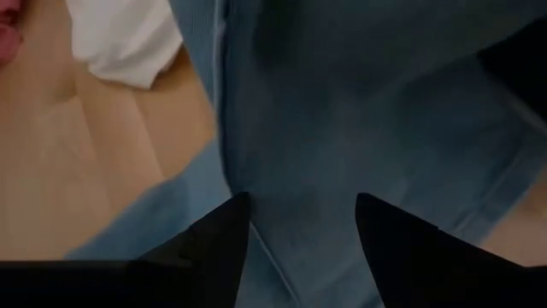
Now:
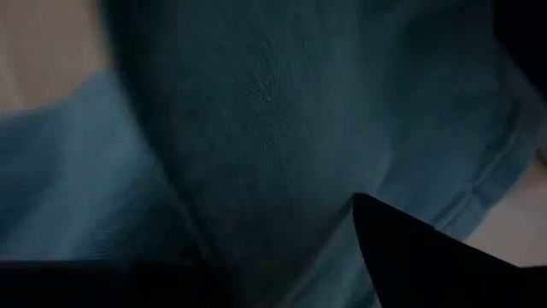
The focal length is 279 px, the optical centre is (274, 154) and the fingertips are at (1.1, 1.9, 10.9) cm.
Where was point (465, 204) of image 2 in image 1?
[472, 217]
